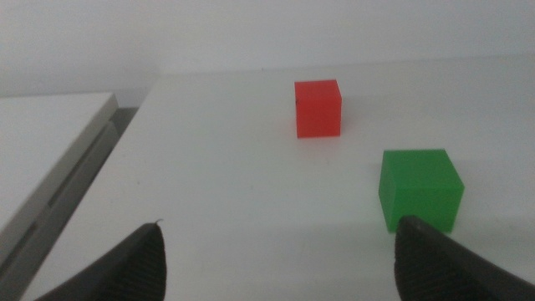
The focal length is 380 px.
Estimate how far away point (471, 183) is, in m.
0.362
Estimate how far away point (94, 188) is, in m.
0.398
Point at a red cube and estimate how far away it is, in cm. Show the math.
Position in the image: (318, 106)
Endpoints: (317, 81), (320, 137)
Size in pixels = sqrt((320 - 317)**2 + (137 - 81)**2) = 56 px
Actual size ~ 6.7 cm
Depth = focal length * actual size / size in pixels = 380 * 6.7 / 56 = 45.5 cm
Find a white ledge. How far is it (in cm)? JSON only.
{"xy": [42, 159], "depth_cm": 45.0}
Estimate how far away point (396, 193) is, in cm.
29.1
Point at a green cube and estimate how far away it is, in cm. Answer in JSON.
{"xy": [421, 188], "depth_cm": 28.6}
